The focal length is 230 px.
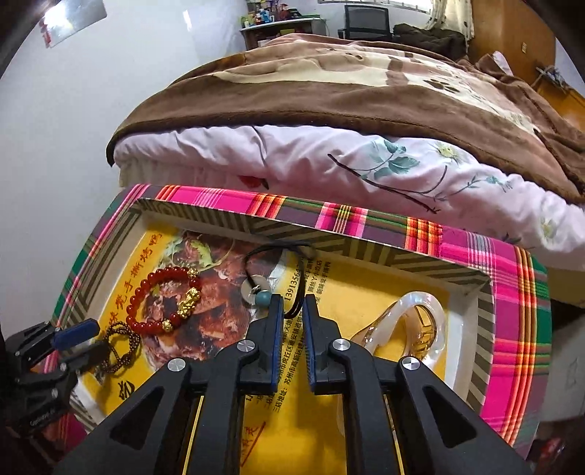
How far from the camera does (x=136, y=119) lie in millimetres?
450

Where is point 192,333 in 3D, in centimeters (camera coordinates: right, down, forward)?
(-7.3, 6.5, 14.6)

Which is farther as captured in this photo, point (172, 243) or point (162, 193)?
point (162, 193)

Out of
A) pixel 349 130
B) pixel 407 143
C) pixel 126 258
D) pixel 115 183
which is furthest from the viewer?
pixel 115 183

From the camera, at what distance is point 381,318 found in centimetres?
10.5

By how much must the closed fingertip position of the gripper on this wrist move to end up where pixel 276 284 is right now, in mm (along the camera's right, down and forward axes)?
(-12, -9, 30)

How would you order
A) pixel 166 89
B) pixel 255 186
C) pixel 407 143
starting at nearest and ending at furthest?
pixel 407 143 < pixel 255 186 < pixel 166 89

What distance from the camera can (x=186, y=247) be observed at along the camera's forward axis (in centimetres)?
19.2

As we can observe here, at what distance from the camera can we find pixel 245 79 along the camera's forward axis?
0.521 m

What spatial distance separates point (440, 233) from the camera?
163 mm

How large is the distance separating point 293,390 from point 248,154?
37.3cm

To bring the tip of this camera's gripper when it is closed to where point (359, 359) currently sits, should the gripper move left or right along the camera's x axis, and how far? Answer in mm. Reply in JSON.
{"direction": "right", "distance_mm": 24}

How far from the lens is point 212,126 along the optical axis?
0.407 meters

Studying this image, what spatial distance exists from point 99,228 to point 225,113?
343 mm

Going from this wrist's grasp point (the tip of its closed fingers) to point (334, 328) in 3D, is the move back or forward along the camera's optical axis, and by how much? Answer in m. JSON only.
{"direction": "back", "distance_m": 0.034}

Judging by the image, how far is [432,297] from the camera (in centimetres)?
10.7

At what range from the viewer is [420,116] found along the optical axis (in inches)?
13.94

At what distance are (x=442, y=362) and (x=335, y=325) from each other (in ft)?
0.301

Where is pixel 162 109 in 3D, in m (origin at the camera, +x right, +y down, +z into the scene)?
(-0.353, -0.375, 0.463)

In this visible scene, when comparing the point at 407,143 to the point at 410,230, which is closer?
the point at 410,230

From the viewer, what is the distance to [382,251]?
5.22 inches

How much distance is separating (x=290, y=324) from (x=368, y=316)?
0.052 metres

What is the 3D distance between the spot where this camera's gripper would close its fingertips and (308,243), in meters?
0.047

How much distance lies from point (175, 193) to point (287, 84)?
0.460 m

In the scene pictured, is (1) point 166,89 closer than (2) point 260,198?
No

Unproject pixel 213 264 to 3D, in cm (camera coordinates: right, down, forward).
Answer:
(-6.3, 1.6, 17.7)

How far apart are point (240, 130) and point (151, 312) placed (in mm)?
364
